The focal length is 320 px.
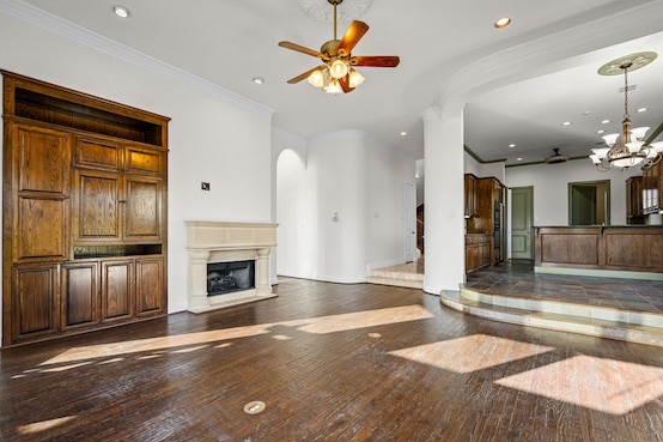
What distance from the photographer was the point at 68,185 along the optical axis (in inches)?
134

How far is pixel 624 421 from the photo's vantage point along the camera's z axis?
6.50 ft

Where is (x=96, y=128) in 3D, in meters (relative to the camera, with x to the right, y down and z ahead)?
(-2.96, -1.15, 3.95)

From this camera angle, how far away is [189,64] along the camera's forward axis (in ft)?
14.3

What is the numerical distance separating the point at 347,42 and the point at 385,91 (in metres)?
2.50

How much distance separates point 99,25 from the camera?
3536 mm

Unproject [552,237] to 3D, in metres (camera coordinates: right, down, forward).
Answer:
(4.44, 0.35, 6.70)

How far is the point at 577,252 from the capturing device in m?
6.45

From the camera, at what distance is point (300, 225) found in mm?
7997

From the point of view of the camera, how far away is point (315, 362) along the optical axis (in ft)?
9.18

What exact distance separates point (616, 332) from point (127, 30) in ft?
20.7

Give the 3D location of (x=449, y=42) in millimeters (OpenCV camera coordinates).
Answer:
(1401, -2129, 4016)

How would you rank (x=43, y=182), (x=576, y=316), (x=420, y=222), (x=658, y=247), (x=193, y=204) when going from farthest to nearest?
1. (x=420, y=222)
2. (x=658, y=247)
3. (x=193, y=204)
4. (x=576, y=316)
5. (x=43, y=182)

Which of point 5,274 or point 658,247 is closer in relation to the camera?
point 5,274

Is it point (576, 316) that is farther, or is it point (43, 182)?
point (576, 316)

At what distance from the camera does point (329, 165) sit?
750cm

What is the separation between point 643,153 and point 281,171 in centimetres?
706

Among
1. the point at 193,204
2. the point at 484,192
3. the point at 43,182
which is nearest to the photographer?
the point at 43,182

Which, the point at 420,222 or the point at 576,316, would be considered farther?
the point at 420,222

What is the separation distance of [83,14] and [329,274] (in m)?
5.88

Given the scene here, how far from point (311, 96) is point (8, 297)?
4.68 meters

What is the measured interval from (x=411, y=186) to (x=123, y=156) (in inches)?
290

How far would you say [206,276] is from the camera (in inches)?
183
